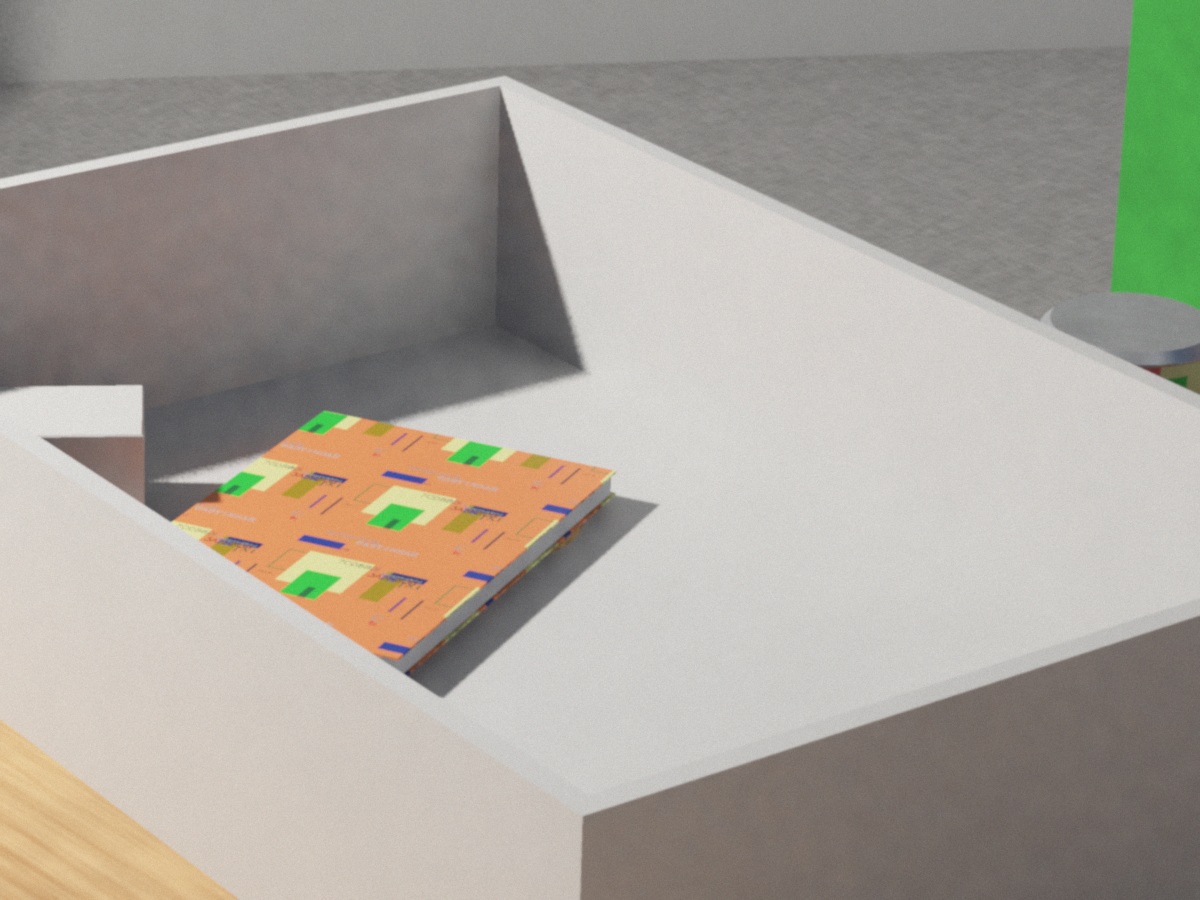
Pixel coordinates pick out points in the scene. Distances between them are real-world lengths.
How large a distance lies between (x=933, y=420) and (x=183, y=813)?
0.396 meters

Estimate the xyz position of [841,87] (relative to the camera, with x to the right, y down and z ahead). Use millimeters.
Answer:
(284, -427, 5119)

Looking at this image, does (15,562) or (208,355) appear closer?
(15,562)

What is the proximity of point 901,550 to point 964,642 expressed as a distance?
0.293 feet

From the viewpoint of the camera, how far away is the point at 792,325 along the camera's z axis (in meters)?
1.843

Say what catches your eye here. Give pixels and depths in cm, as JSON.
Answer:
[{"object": "book", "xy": [394, 527], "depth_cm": 177.5}]

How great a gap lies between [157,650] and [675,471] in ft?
1.296

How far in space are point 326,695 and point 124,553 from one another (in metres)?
0.129

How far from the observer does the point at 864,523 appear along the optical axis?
182.9 cm

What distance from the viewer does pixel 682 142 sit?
4.921 m

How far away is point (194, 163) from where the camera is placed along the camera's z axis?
1.893m

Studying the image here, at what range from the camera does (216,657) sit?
4.918 feet

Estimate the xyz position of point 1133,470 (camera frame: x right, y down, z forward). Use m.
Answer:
(0.207, 0.008, 1.686)

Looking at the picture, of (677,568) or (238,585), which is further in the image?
(677,568)

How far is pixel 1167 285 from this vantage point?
3462 millimetres

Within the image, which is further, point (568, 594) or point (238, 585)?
point (568, 594)

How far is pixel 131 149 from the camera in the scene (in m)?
4.847

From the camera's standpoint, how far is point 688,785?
1356mm
